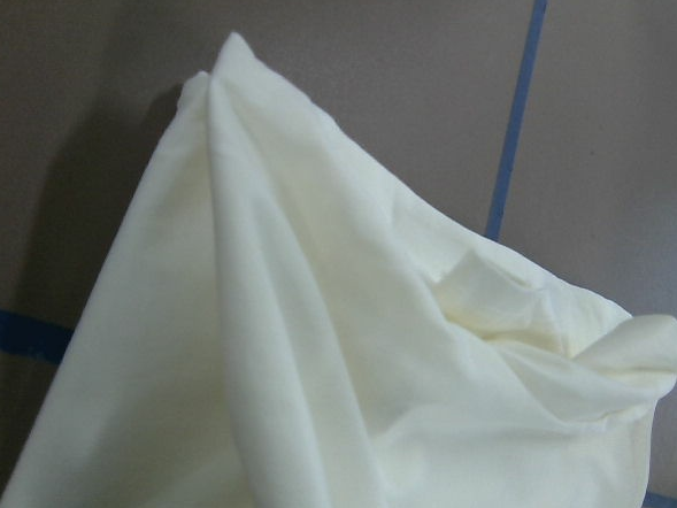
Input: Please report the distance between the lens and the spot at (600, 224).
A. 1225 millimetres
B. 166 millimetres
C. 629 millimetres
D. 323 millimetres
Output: D
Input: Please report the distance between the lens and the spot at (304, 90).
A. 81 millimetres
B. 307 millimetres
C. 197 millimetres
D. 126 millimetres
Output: C
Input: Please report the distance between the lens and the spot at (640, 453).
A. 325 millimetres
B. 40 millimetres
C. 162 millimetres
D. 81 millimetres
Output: A
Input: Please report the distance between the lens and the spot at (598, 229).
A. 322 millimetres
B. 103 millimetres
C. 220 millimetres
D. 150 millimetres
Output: A
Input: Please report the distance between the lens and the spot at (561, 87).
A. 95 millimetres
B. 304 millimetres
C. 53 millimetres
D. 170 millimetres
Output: B
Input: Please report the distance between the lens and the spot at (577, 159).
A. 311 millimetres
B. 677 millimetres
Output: A
